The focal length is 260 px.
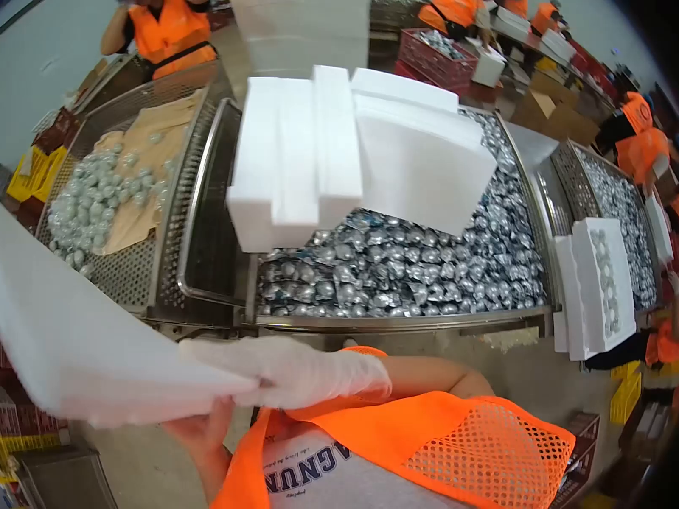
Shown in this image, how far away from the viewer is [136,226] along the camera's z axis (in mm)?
634

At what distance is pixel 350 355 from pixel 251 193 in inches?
11.58

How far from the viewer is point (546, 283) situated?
2.153 ft

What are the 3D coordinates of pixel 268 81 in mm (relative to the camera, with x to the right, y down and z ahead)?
(-154, -410, 497)

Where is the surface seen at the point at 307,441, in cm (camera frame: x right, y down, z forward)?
(-2.8, 19.6, 22.0)

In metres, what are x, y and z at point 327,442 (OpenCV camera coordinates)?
(-0.007, 0.185, 0.209)

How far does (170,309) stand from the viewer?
49.7 cm

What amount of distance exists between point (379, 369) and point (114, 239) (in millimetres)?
894

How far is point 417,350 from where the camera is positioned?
1.353m

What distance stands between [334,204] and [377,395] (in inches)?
13.44

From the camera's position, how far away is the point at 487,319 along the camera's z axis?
2.107 ft

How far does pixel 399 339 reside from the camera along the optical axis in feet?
4.406

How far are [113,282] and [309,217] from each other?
0.671 m

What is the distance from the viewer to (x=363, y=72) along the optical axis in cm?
73.4

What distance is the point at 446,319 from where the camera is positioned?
614 mm

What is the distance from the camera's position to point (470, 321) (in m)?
0.630

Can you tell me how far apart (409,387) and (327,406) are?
0.110 metres

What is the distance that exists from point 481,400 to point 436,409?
0.169 feet
